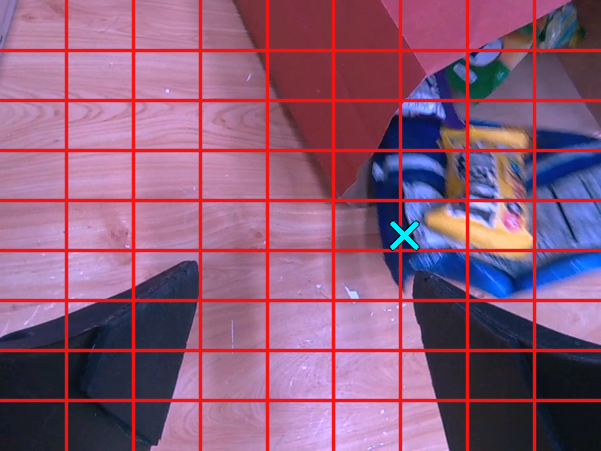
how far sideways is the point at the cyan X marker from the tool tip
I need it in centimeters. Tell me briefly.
About 6 centimetres to the right, I think.
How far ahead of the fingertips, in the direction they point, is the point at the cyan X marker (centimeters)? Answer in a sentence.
That'd be 7 centimetres.
